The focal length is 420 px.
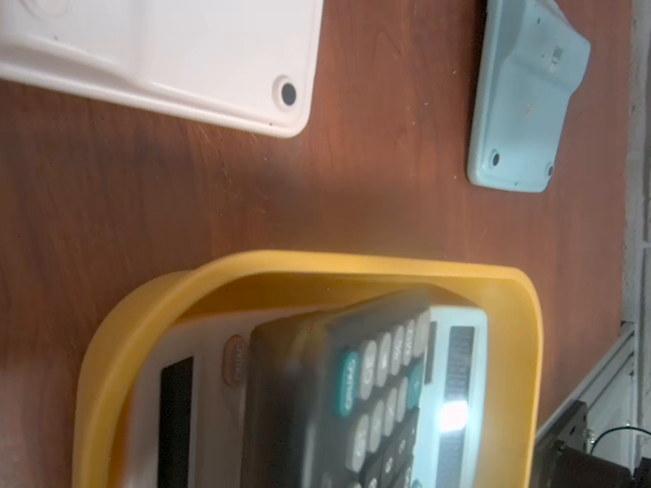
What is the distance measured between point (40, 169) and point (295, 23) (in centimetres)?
10.2

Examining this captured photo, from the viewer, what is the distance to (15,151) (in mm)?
125

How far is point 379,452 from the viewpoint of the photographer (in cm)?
10.9

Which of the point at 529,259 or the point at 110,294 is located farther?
the point at 529,259

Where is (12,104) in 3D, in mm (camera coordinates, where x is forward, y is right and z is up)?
(125, -97, 40)

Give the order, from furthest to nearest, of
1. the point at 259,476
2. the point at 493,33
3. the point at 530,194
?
the point at 530,194 → the point at 493,33 → the point at 259,476

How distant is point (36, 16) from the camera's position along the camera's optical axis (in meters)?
0.100

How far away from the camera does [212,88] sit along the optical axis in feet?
0.458

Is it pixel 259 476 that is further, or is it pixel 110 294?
pixel 110 294

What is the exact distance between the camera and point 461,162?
303 mm

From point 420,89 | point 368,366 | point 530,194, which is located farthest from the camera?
point 530,194

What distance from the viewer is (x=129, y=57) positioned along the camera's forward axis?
0.387 feet

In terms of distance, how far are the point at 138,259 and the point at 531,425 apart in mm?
227

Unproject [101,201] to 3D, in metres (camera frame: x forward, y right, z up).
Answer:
(0.142, -0.079, 0.014)

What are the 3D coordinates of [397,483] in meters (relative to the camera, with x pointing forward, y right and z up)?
(0.128, 0.022, -0.071)

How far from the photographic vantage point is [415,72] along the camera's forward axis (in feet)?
0.856

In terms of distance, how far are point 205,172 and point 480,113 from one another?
0.209m

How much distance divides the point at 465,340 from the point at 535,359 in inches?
1.61

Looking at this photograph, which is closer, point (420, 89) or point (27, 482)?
point (27, 482)

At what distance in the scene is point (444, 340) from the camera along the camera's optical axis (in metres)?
0.223

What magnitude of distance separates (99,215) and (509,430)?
0.242 metres

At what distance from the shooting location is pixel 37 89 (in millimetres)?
129

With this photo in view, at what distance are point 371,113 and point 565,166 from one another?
0.917 feet
